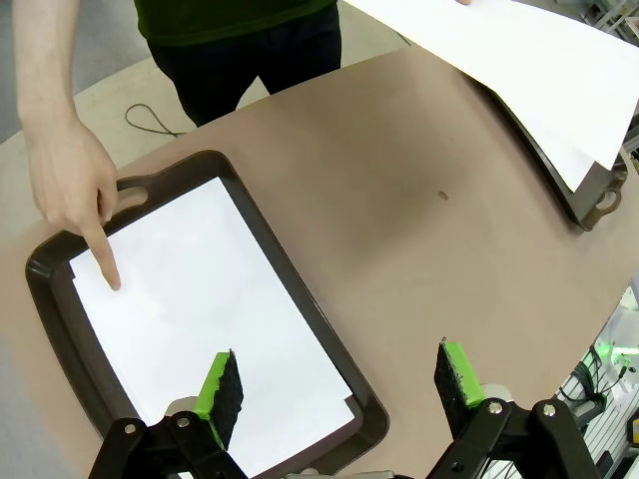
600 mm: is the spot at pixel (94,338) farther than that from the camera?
no

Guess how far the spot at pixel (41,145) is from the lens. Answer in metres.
The camera is 0.245 m from the spot at pixel (41,145).

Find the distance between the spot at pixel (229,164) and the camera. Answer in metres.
0.399 m, roughly.

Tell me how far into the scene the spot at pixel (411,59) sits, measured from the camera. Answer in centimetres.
That's 53.4 cm.

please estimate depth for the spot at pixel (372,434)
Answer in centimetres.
It's about 36.1 cm away.

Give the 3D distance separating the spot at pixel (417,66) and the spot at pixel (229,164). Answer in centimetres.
I'd say 36.0 cm.

